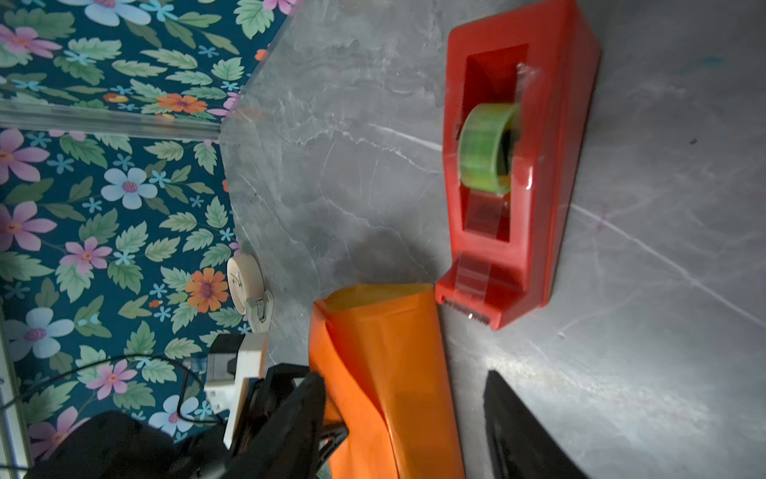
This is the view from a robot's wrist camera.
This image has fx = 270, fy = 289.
Which way to the green tape roll seen at [490, 128] from the tool tip, left or right?
Options: right | left
Answer:
right
what depth is the red tape dispenser seen at [522, 57] at
Options: 12 centimetres | 24 centimetres
Answer:
12 centimetres
find the forward offset of the green tape roll seen at [490, 128] from the fingertips along the gripper's axis
Options: 7 centimetres | 11 centimetres
Answer:
7 centimetres
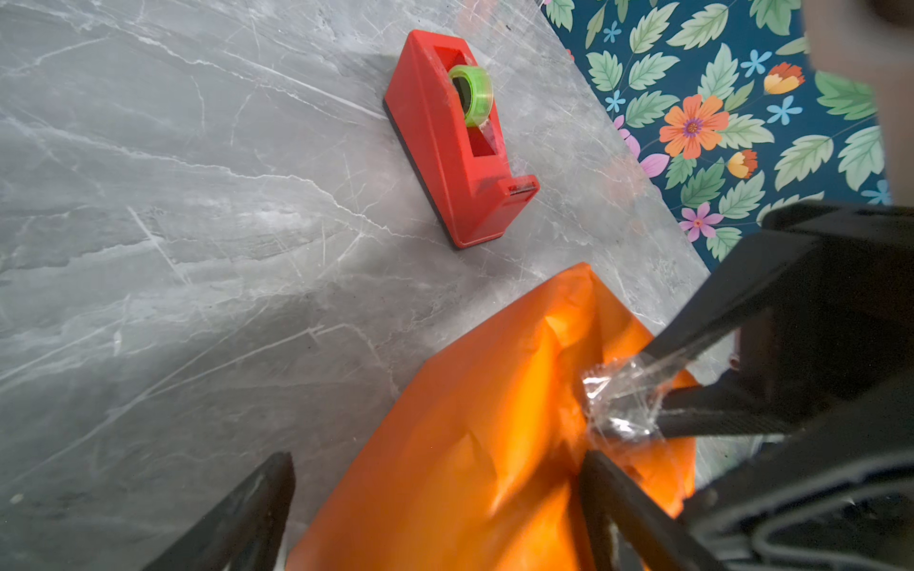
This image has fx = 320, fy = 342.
what depth is the red tape dispenser seen at [439, 102] at
Options: 24 centimetres | 7 centimetres | 10 centimetres | 16 centimetres
Answer:
24 centimetres
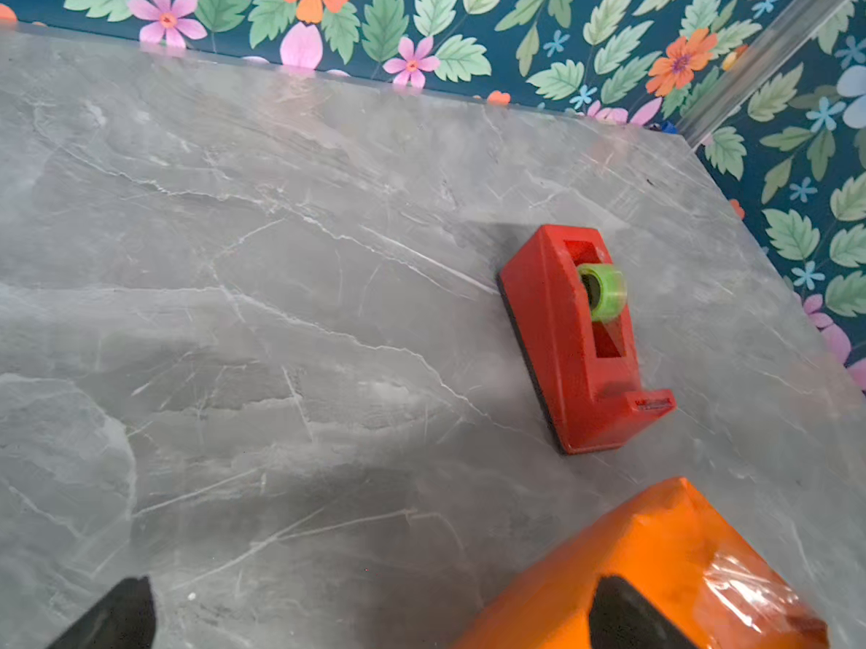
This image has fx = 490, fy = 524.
what depth is the red tape dispenser seen at [563, 280] at
Options: 36 centimetres | 22 centimetres
Answer:
36 centimetres
